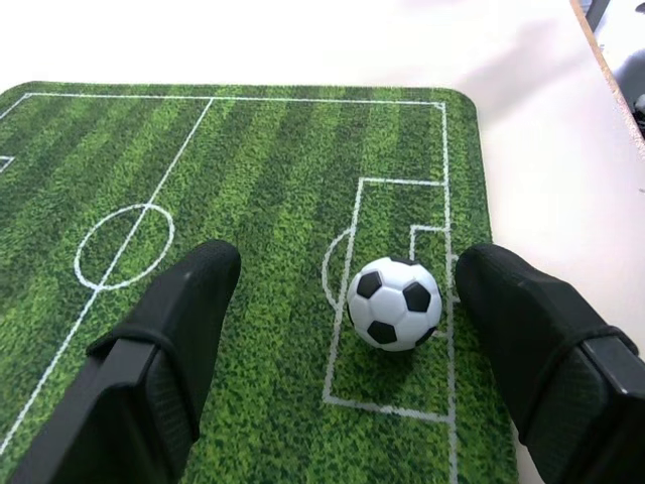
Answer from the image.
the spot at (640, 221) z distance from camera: 13.3 centimeters.
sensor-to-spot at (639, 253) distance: 12.5 centimeters.
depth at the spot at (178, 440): 6.8 centimeters.
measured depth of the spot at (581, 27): 22.4 centimeters.
